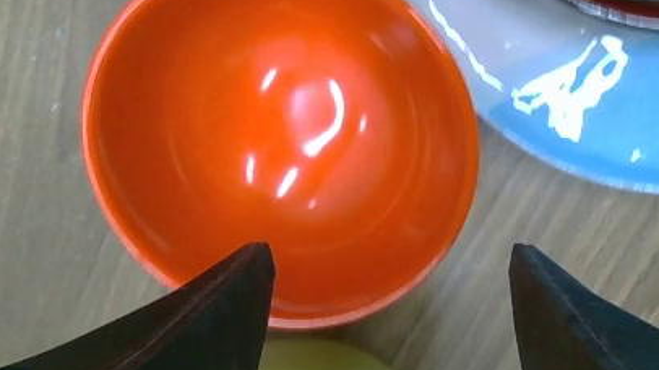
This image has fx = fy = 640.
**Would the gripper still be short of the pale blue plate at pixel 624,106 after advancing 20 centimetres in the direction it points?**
nope

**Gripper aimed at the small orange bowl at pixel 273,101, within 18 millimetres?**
nope

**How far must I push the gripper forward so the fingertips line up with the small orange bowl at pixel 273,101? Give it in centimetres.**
6.7 centimetres

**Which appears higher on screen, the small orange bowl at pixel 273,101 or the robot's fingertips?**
the small orange bowl at pixel 273,101

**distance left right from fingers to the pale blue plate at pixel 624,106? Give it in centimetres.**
right by 7.6 centimetres

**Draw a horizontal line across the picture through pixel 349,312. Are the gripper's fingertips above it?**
yep

